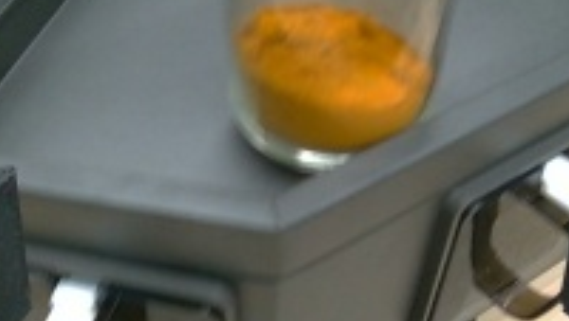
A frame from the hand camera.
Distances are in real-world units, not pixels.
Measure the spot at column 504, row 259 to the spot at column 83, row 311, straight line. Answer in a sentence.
A string stretched from the spot at column 504, row 259 to the spot at column 83, row 311 would measure 0.13m.
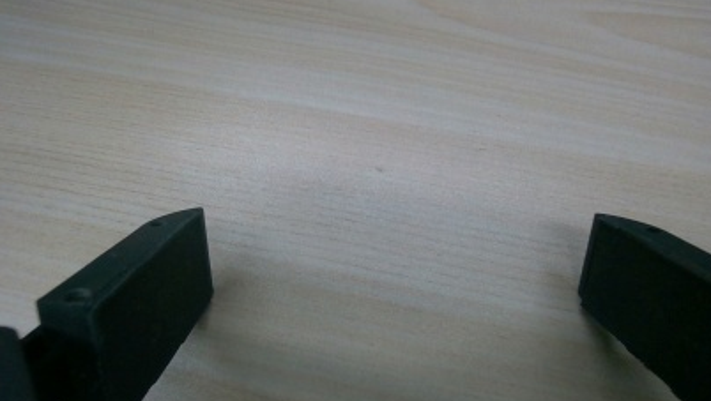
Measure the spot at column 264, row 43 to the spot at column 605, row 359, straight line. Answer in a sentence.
A string stretched from the spot at column 264, row 43 to the spot at column 605, row 359 would measure 0.10m.
